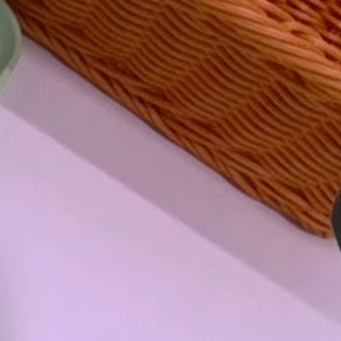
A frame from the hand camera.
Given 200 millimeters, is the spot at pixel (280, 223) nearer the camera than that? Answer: no
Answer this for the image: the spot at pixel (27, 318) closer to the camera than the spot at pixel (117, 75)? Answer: yes
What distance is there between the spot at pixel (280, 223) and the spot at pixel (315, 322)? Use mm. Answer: 48 millimeters
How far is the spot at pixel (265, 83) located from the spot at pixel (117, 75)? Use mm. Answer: 65 millimeters
